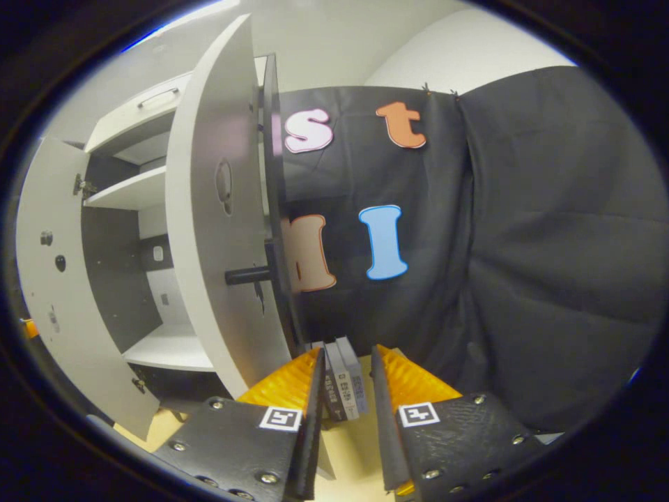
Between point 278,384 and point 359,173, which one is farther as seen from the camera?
point 359,173

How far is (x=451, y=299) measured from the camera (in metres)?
0.512

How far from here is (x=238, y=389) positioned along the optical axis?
74 mm

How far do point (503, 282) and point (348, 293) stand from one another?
1.196ft

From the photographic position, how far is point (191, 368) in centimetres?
25.9

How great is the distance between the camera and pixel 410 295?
19.60 inches

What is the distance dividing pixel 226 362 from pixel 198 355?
328mm

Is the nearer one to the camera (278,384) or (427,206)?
(278,384)

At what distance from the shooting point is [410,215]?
475 mm

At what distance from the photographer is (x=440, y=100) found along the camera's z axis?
47.3cm

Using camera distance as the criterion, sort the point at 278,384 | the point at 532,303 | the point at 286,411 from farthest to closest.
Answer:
the point at 532,303 > the point at 278,384 > the point at 286,411

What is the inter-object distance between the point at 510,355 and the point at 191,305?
61.2 cm

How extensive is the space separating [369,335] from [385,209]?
1.123 feet

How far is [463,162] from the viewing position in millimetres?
471

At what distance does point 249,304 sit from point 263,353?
3.4cm

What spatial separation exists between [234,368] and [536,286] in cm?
52.1

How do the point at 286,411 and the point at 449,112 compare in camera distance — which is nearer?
the point at 286,411

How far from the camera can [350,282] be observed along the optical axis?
0.492 metres

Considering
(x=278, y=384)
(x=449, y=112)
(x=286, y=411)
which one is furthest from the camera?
(x=449, y=112)

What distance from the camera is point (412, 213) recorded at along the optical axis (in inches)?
18.67

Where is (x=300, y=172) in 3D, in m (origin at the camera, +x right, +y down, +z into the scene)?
(-0.077, -0.200, 0.477)

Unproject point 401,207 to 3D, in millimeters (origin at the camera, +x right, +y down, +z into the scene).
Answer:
(148, -110, 475)

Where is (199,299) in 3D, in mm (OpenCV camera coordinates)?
(-47, 19, 67)
